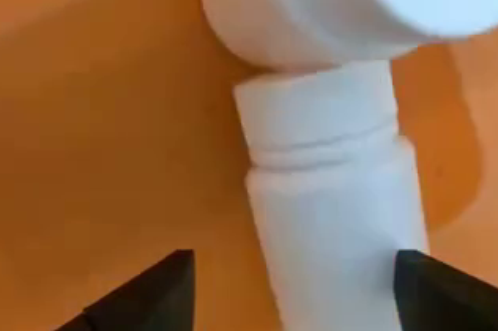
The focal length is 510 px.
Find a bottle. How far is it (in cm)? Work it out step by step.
Location: (333, 185)
Opposite edges: (259, 234), (421, 210)
Size in pixels = sqrt((421 - 259)^2 + (234 - 210)^2) = 164 px
Physical size: about 3.8 cm
Depth = focal length * physical size / size in pixels = 510 * 3.8 / 164 = 11.8 cm
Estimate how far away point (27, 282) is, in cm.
13.0
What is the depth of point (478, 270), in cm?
18.0
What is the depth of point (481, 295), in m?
0.080
